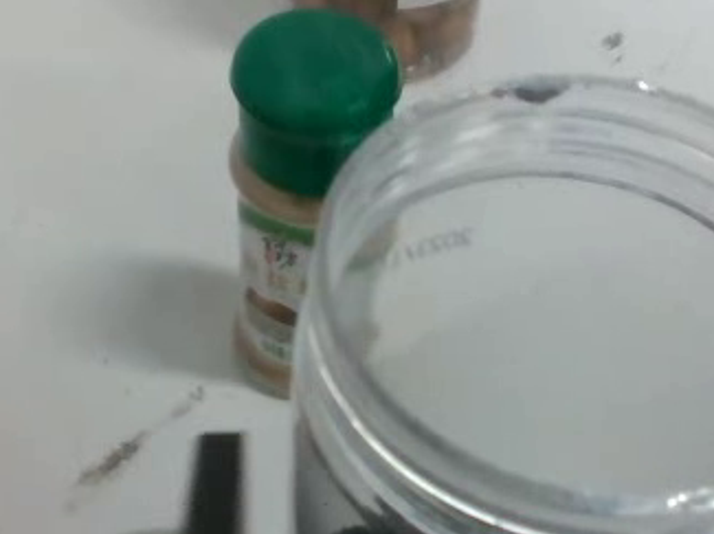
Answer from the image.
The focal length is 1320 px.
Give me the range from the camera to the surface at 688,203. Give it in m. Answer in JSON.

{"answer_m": 0.164}

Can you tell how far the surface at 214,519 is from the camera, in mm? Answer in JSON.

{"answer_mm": 153}

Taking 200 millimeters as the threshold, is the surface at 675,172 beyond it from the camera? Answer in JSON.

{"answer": false}

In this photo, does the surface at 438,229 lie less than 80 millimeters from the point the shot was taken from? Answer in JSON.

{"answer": false}

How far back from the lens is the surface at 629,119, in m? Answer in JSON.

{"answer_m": 0.165}

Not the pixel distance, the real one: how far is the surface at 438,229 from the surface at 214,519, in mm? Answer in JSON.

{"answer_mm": 44}

